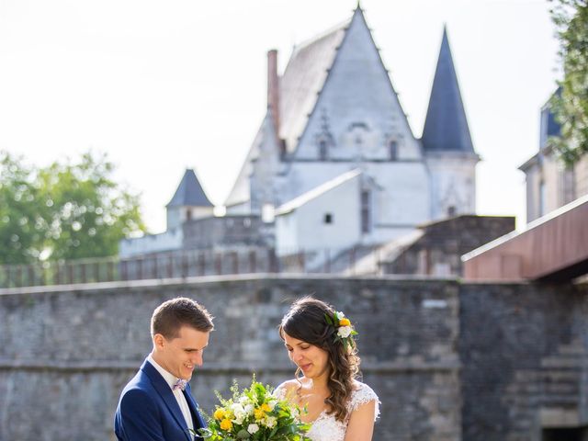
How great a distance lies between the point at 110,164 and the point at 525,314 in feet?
124

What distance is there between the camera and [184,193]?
183 ft

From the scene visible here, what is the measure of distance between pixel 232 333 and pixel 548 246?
455 centimetres

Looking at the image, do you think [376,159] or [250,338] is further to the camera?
[376,159]

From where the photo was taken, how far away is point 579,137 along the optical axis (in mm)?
14211

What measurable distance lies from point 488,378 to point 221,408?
47.0 ft

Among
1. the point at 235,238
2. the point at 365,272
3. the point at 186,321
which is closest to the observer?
the point at 186,321

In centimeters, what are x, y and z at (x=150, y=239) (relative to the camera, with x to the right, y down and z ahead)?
(-530, 69, 4822)

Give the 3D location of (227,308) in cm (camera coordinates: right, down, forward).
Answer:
(-93, 122, 1822)

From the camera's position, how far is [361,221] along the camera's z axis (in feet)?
137

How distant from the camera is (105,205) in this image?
53969 millimetres

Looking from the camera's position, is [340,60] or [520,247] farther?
[340,60]

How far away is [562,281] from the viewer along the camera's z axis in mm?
17734

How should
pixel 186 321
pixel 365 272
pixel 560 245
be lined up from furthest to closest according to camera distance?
1. pixel 365 272
2. pixel 560 245
3. pixel 186 321

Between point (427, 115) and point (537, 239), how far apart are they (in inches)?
1278

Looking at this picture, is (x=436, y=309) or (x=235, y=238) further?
(x=235, y=238)

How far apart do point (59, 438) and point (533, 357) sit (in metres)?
7.91

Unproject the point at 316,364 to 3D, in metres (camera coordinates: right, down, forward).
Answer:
(0.08, 0.49, 4.44)

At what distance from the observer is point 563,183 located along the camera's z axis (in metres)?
30.6

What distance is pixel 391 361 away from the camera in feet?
58.4

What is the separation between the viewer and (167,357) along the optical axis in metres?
4.07

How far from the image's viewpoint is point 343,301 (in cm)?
1781

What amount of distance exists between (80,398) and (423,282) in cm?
613
